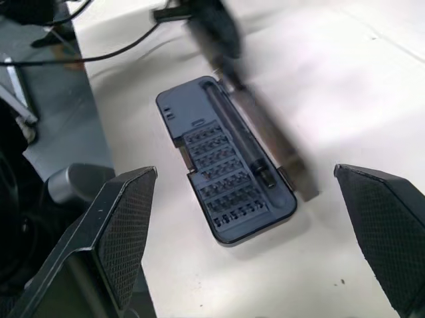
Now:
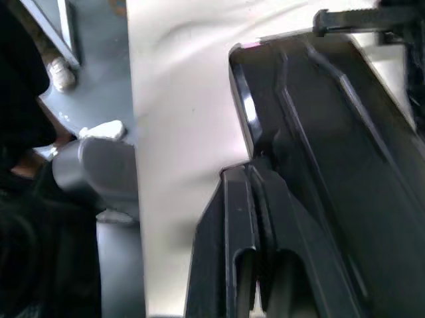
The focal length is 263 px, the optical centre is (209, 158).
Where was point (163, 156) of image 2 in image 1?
[120, 148]
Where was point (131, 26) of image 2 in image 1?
[87, 81]
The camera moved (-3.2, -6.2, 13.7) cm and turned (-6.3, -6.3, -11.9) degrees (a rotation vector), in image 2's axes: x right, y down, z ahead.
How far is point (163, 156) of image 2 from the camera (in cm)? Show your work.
Match in image 1: (120, 148)
Lens distortion: small
Corrected for the turn = (120, 148) rotated by (6.3, 6.3, 11.9) degrees = (157, 105)
Disparity in y = 105 - 156 = -51 px
Pixels from centre = 105 - 158 = -53 px
Depth = (focal length * move down - pixels from centre * move ahead) / disparity = (263 * (-6.2) - (-53) * 13.7) / (-51) = (-1630.6 - (-726.1)) / (-51) = -904.5 / (-51) = 17.7 cm
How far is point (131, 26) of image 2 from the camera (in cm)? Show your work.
Match in image 1: (87, 81)
Lens distortion: small
Corrected for the turn = (87, 81) rotated by (6.3, 6.3, 11.9) degrees = (137, 31)
Disparity in x = 137 - 131 = 6 px, too small to triangulate
Depth: about 24.2 cm
